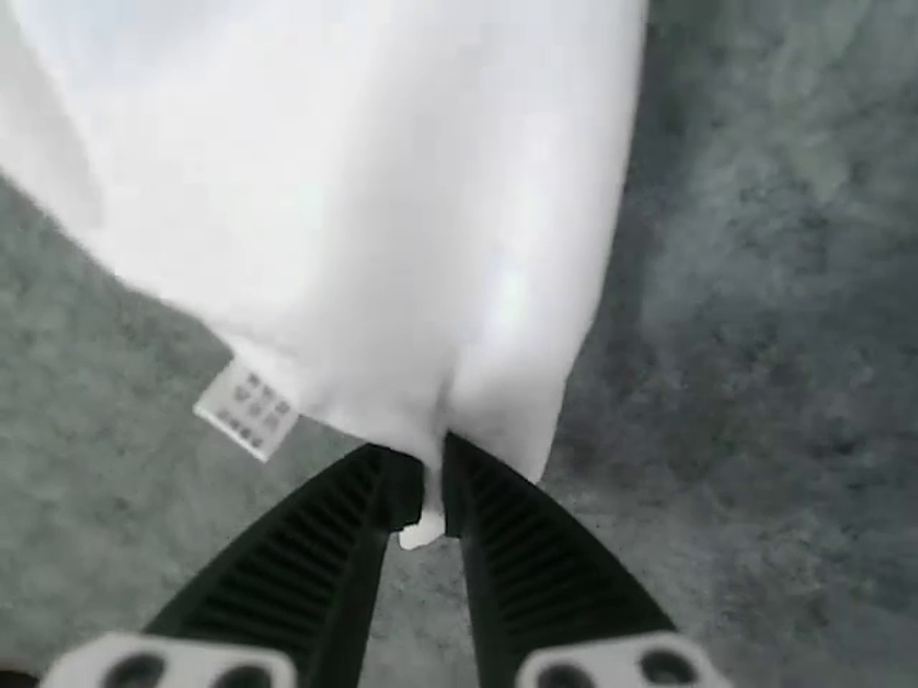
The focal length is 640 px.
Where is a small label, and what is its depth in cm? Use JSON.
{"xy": [247, 410], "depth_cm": 13.0}
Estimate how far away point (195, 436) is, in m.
0.14
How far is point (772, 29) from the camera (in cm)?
8.2
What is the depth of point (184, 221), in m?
0.11
